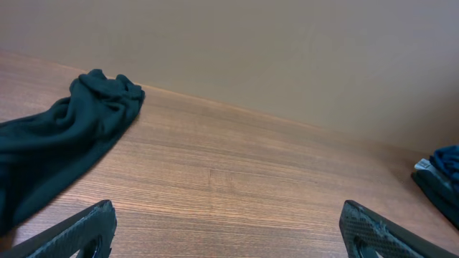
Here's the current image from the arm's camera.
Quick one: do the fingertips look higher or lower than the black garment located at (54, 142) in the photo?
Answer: The fingertips are lower in the photo.
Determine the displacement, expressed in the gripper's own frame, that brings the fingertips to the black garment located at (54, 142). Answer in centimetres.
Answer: Shift 20.8 centimetres left, 6.2 centimetres down and 16.8 centimetres forward.
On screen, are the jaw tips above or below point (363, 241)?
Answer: In the image, the jaw tips are above point (363, 241).
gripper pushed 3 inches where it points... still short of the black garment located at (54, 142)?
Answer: Yep.
